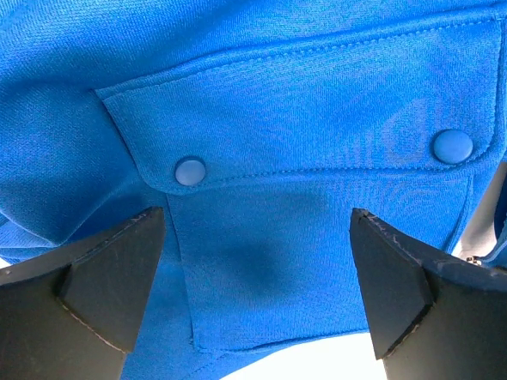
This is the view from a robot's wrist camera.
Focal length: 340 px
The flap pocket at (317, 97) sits 5.7 centimetres from the gripper's fingertips.
